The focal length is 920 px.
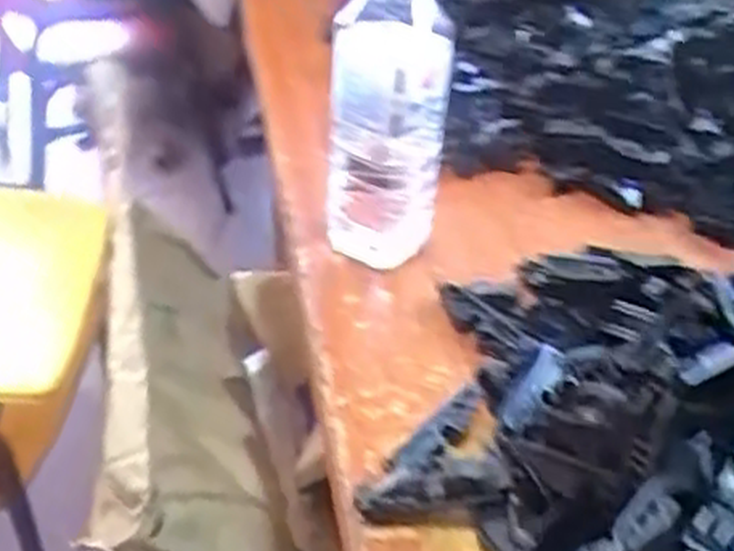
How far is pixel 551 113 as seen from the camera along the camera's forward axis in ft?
2.443

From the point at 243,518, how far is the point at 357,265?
0.421m

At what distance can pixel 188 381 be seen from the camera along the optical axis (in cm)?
114.0

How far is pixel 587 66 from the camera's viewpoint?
78.1 centimetres

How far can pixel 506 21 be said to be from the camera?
857 mm

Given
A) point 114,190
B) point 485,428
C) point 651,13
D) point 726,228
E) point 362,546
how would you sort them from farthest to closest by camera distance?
point 114,190 → point 651,13 → point 726,228 → point 485,428 → point 362,546

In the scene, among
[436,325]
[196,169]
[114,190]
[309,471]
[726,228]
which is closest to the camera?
[436,325]

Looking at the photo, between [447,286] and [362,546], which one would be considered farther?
[447,286]

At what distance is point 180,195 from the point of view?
1778 millimetres

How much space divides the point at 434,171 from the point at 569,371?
7.22 inches

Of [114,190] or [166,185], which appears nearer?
[114,190]

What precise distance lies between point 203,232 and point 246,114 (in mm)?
269

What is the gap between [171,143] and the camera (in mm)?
1766

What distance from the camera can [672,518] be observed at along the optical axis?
0.367 m

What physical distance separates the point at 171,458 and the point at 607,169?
0.537 meters

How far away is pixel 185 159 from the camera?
1734 millimetres

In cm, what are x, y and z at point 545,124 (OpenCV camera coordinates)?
(14.6, -12.3, 74.8)

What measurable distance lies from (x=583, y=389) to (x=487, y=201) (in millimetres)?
262

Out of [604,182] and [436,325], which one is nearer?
[436,325]

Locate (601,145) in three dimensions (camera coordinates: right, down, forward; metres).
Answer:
(0.186, -0.103, 0.723)

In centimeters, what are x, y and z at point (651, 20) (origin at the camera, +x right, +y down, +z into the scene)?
(25.1, -22.5, 80.2)

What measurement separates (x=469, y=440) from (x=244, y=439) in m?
0.618

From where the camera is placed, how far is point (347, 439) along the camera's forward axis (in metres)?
0.505
